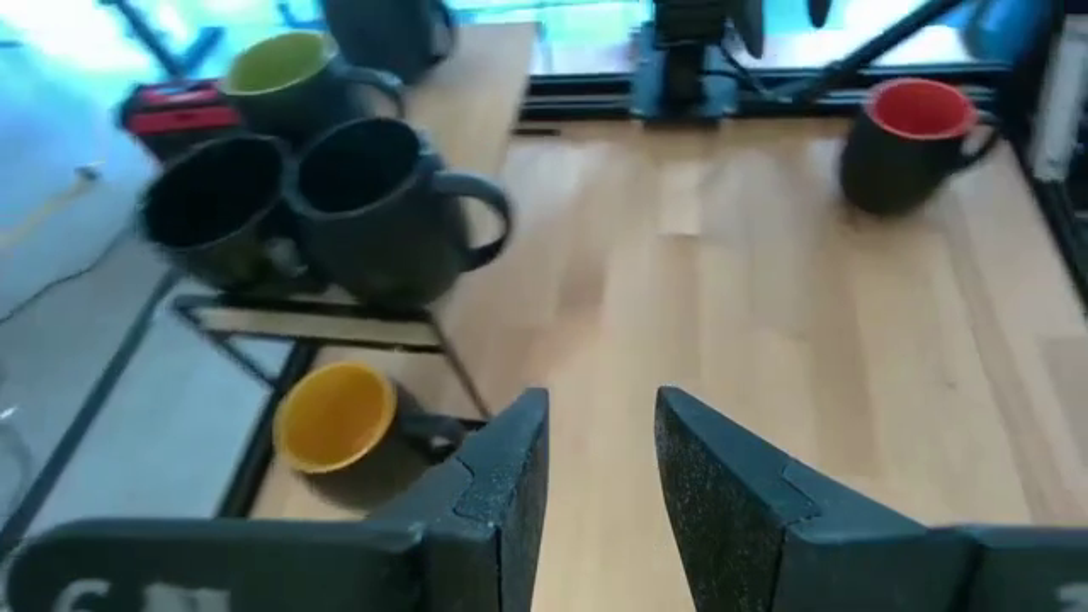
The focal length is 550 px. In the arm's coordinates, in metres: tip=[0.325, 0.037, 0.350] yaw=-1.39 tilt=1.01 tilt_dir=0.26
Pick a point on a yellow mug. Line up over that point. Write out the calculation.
Yellow mug: at (334, 417)
Spot straight below the gripper: below the image
Error right in the image: about -0.219 m
Error up in the image: about 0.150 m
Image right, in the arm's axes = (cos(yaw), sin(yaw)) = (cos(-1.39), sin(-1.39)) = (0.180, -0.984)
Image up, in the arm's axes = (-sin(yaw), cos(yaw)) = (0.984, 0.180)
Move = error right * image right + error up * image up = -0.219 * (0.180, -0.984) + 0.150 * (0.984, 0.180) = (0.108, 0.242) m
New position = tip + move = (0.325, 0.037) + (0.108, 0.242) = (0.433, 0.279) m
Distance to move = sqrt(0.108^2 + 0.242^2) = 0.265 m
Lined up before the move (within 0.02 m)? 0.265 >= 0.02, so no
